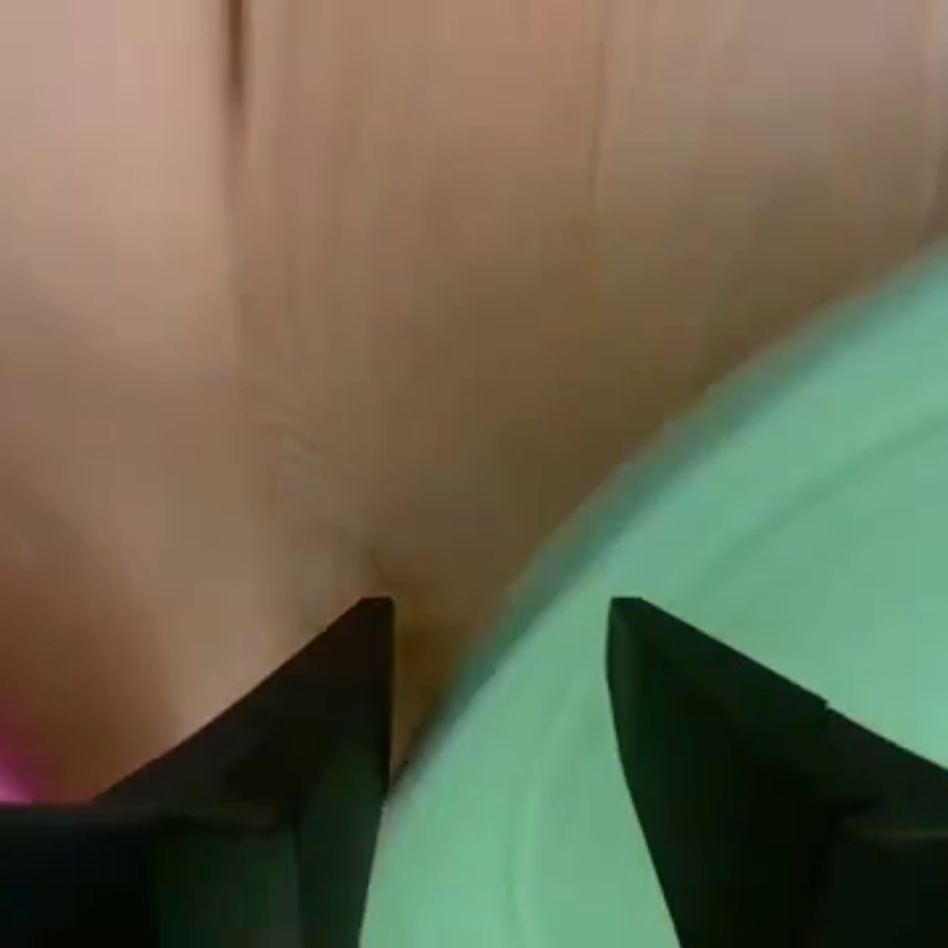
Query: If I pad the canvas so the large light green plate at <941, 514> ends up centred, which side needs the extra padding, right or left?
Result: Right
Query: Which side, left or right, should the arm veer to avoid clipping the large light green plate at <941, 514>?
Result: Left
